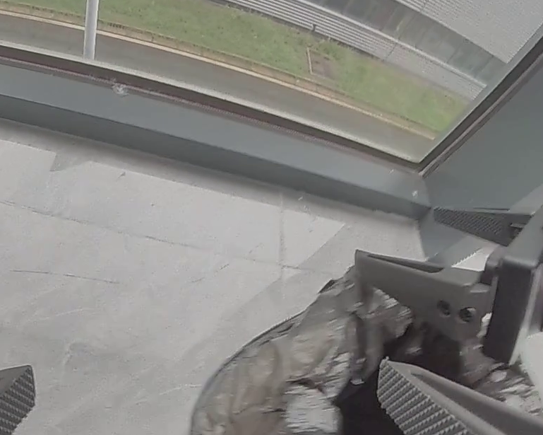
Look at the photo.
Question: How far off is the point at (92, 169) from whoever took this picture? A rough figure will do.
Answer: The point at (92, 169) sits about 43 cm away.

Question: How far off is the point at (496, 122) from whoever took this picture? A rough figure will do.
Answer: The point at (496, 122) sits about 50 cm away.

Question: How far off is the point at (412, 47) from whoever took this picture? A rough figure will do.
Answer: The point at (412, 47) sits about 46 cm away.

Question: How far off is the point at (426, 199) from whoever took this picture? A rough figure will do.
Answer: The point at (426, 199) sits about 61 cm away.

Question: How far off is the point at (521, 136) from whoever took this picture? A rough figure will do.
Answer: The point at (521, 136) sits about 46 cm away.

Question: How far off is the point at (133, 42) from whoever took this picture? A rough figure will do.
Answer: The point at (133, 42) sits about 43 cm away.

